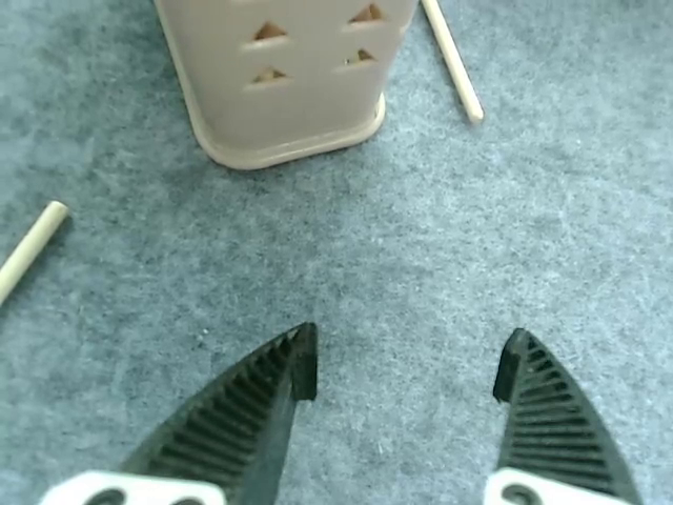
| depth margin pixel (653, 224) over pixel (407, 378) (millimeters) | 34 |
| pixel (7, 211) range from camera (millimeters) | 155 |
| pixel (391, 348) z-depth (millimeters) | 162 |
| camera-to-pixel (5, 367) distance (millimeters) | 141 |
